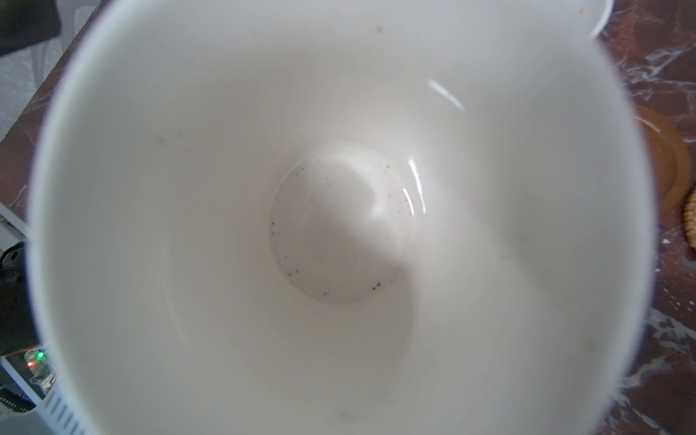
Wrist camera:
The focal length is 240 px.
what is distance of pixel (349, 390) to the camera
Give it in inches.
Roughly 2.8 in
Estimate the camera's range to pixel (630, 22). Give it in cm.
Roughly 24.9 cm
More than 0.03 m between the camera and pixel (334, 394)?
Yep
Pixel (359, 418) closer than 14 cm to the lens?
Yep
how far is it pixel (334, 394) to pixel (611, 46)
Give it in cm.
Roughly 38.9 cm
